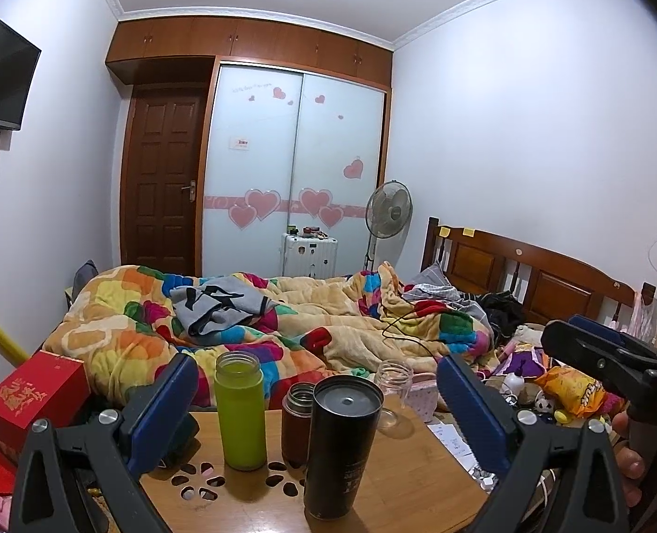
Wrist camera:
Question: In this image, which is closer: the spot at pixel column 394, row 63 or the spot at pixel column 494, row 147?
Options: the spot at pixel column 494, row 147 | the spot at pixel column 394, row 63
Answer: the spot at pixel column 494, row 147

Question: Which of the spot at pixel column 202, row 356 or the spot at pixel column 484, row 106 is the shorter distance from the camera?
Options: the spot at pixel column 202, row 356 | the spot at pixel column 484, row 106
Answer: the spot at pixel column 202, row 356

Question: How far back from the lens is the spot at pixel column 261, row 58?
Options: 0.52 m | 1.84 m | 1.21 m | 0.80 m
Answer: 1.84 m

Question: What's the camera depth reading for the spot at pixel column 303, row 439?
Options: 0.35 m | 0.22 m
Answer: 0.35 m

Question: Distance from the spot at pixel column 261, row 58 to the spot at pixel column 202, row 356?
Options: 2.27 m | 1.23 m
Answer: 2.27 m

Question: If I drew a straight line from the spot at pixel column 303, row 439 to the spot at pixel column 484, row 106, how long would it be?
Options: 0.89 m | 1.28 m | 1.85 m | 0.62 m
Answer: 1.85 m

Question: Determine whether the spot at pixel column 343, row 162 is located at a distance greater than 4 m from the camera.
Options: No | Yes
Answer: No

